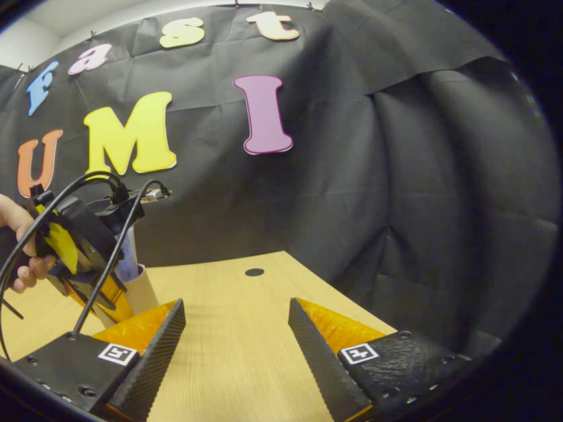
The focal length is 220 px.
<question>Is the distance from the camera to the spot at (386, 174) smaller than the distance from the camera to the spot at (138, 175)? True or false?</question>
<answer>false</answer>
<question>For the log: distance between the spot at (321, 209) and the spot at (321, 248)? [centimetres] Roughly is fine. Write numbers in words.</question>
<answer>fifteen centimetres</answer>
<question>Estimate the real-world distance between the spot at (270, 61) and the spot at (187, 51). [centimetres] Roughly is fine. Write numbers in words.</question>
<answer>thirty-four centimetres</answer>
